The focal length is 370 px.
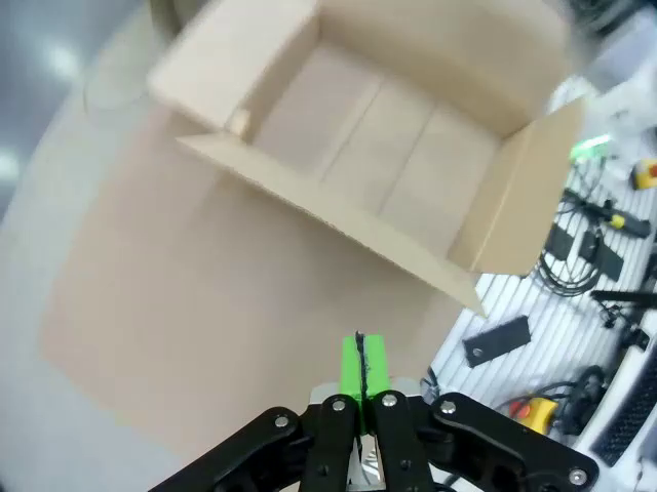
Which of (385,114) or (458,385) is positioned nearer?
(385,114)

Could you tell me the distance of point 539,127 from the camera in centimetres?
43.8

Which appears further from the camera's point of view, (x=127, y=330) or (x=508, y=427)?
(x=127, y=330)

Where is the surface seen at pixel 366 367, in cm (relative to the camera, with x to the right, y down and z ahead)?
(1.5, 4.2, 12.8)

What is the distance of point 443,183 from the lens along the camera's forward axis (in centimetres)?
55.0

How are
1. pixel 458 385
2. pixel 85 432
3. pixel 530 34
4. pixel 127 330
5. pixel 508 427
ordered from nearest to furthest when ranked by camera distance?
pixel 508 427 → pixel 530 34 → pixel 127 330 → pixel 458 385 → pixel 85 432

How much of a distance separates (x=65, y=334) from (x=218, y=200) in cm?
35.4

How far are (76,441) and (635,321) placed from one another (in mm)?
1514

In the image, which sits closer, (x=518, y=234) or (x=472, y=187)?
(x=518, y=234)

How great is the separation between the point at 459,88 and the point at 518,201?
0.208 metres

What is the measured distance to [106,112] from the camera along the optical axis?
117.9cm

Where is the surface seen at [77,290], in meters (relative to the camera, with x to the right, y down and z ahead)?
(-0.406, 0.065, 0.513)

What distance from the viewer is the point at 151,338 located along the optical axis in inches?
20.38

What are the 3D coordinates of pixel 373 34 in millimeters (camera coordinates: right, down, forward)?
(69, -317, 479)

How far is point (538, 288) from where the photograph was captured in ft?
2.295

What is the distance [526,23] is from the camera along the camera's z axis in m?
0.353

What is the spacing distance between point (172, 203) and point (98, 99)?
106.3cm

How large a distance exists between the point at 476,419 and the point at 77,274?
61.6cm

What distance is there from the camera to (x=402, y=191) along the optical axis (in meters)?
0.546

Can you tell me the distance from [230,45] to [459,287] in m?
0.404

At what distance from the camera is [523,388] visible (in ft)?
2.264

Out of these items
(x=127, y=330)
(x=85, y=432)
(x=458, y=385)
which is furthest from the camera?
(x=85, y=432)

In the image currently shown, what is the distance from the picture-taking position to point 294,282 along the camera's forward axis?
532mm
